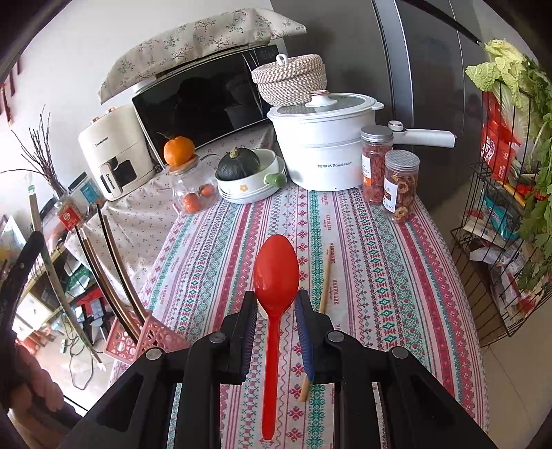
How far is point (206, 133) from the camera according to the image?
0.537 meters

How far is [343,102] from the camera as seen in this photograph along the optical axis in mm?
348

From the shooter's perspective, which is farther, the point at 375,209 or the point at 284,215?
the point at 284,215

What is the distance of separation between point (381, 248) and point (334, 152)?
0.186 m

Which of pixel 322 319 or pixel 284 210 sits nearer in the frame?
pixel 322 319

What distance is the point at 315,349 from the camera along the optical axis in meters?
0.073

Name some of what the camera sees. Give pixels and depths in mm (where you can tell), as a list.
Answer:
- orange [191,202]: 503 mm
- pink basket [138,338]
- red spoon [276,273]: 120 mm
- white pot [321,149]: 350 mm
- squash [237,165]: 429 mm
- patterned tablecloth [380,276]: 279 mm

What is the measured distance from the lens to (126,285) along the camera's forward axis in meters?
0.184

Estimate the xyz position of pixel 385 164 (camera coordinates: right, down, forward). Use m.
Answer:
(0.168, -0.122, 0.286)

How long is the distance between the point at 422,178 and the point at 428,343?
0.554 meters

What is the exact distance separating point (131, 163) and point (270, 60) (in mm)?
525

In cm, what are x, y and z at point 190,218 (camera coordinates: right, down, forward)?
(-21.8, -6.1, 50.3)

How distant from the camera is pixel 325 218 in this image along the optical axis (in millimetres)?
388

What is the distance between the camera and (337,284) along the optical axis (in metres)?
0.292

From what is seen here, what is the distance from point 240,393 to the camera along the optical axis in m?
0.213

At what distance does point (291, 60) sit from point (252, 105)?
207 mm

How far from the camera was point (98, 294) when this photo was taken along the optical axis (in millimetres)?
721

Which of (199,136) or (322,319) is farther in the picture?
(199,136)
